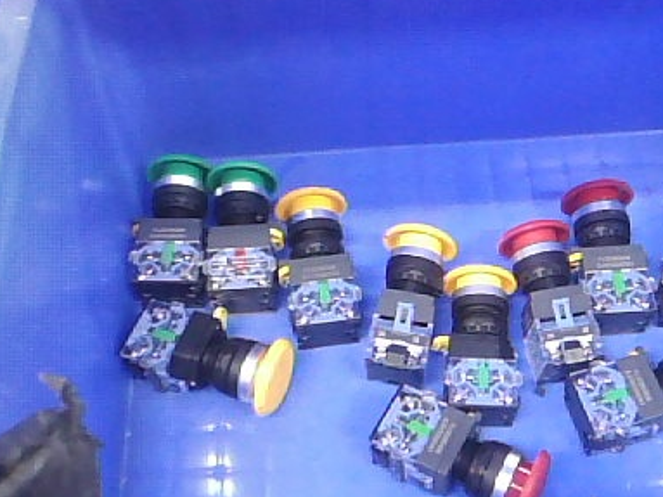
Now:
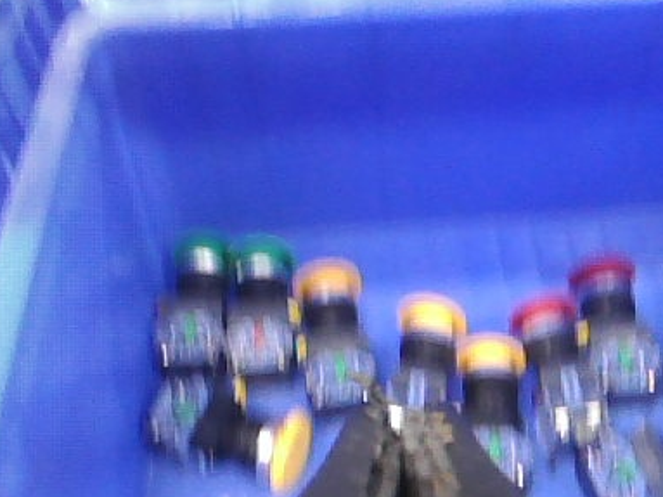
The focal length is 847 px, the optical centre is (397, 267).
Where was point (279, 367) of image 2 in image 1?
[261, 292]
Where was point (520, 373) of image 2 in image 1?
[509, 298]
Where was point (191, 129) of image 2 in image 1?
[164, 39]
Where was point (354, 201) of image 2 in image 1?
[339, 119]
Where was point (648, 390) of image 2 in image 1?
[641, 315]
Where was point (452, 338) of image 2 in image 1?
[440, 262]
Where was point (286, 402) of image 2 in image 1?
[269, 328]
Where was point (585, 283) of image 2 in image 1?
[580, 206]
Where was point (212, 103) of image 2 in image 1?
[185, 11]
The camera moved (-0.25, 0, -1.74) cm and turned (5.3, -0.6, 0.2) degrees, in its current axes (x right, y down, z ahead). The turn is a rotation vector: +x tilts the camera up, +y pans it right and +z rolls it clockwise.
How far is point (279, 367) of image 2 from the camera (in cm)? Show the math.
In image 1: (261, 292)
Lens distortion: small
Without the rotation = (261, 292) rotated by (-5.3, 0.6, -0.2) degrees = (269, 371)
Disparity in x = 269 - 279 = -10 px
Pixels from centre = 269 - 397 = -128 px
Depth = (focal length · move right - pixels from centre · move ahead) / disparity = (847 · (-0.25) - (-128) · (-1.74)) / (-10) = (-211.75 - 222.72) / (-10) = -434.47 / (-10) = 43.4 cm
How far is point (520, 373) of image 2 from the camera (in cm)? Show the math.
In image 1: (509, 298)
Lens distortion: small
Without the rotation = (509, 298) rotated by (-5.3, 0.6, -0.2) degrees = (519, 377)
Disparity in y = 377 - 373 = 4 px, too small to triangulate
Depth ≈ 43.8 cm
